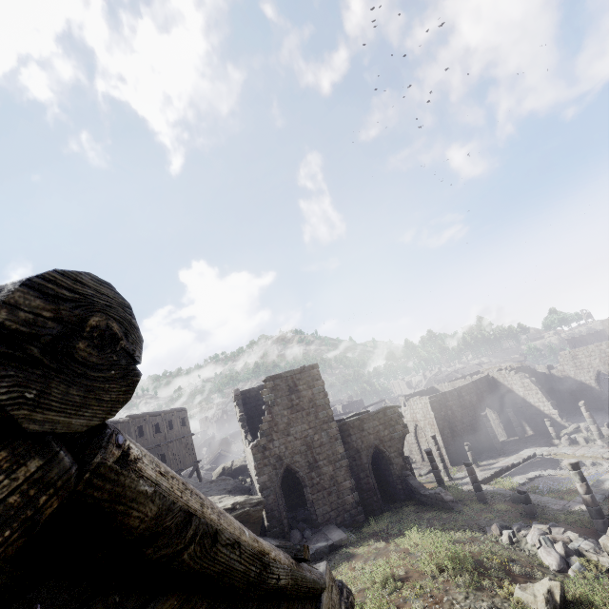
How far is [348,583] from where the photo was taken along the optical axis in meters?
12.5

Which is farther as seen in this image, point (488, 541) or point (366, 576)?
point (488, 541)

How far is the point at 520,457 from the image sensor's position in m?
26.8

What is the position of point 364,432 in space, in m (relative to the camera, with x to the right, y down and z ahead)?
(4.50, 9.54, 22.69)

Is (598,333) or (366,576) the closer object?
(366,576)

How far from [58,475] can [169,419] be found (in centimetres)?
3427

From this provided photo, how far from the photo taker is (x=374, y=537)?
1667 centimetres

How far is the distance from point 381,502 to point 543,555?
1062 centimetres

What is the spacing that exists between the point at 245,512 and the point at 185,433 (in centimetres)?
1861

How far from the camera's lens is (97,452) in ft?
3.01

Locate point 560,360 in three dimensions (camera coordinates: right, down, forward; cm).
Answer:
(3192, 693, 3791)

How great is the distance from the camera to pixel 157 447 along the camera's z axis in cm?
2747

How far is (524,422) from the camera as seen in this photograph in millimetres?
33438

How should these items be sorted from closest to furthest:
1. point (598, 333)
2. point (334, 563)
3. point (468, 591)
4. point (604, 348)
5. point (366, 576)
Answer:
point (468, 591) → point (366, 576) → point (334, 563) → point (604, 348) → point (598, 333)

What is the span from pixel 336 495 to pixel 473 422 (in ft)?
70.4

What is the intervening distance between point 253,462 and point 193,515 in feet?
66.0

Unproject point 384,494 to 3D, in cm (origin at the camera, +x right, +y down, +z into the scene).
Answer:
(647, 1527, 2450)

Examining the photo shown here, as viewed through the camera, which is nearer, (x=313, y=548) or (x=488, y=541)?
(x=488, y=541)

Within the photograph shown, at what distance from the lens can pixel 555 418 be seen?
30.6 m

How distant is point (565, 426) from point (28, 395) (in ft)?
134

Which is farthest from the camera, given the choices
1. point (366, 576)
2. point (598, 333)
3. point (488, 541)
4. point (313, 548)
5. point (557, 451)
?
point (598, 333)

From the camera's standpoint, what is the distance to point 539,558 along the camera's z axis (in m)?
12.4

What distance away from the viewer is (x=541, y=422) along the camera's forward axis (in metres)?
31.9
